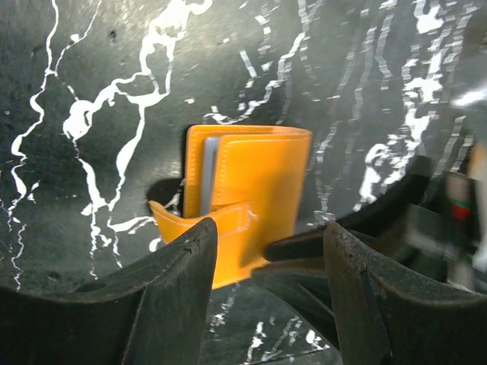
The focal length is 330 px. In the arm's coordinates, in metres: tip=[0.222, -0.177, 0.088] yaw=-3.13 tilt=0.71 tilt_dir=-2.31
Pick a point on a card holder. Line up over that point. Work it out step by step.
Card holder: pixel (262, 151)
Where the gripper would land: (225, 187)
Error right in the picture ≈ 0.026 m
Error up in the picture ≈ 0.018 m
Picture right, in the arm's axes = (cos(yaw), sin(yaw)) = (cos(-3.13), sin(-3.13)) = (-1.000, -0.012)
Picture up, in the arm's axes = (-sin(yaw), cos(yaw)) = (0.012, -1.000)
Move = error right × picture right + error up × picture up = 0.026 × (-1.000, -0.012) + 0.018 × (0.012, -1.000) = (-0.026, -0.018) m
New position = tip + move = (0.222, -0.177) + (-0.026, -0.018) = (0.196, -0.195) m
Distance to move = √((-0.026)² + (-0.018)²) = 0.032 m
Already lined up (within 0.02 m)? 0.032 ≥ 0.02, so no
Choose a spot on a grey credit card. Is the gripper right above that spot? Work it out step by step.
Grey credit card: pixel (211, 142)
Where the gripper would land: (225, 187)
Error right in the picture ≈ -0.001 m
Error up in the picture ≈ 0.024 m
Picture right, in the arm's axes = (cos(yaw), sin(yaw)) = (cos(-3.13), sin(-3.13)) = (-1.000, -0.012)
Picture up, in the arm's axes = (-sin(yaw), cos(yaw)) = (0.012, -1.000)
Move = error right × picture right + error up × picture up = -0.001 × (-1.000, -0.012) + 0.024 × (0.012, -1.000) = (0.001, -0.024) m
New position = tip + move = (0.222, -0.177) + (0.001, -0.024) = (0.223, -0.201) m
Distance to move = √(0.001² + (-0.024)²) = 0.024 m
Lined up (within 0.02 m)? 0.024 ≥ 0.02, so no
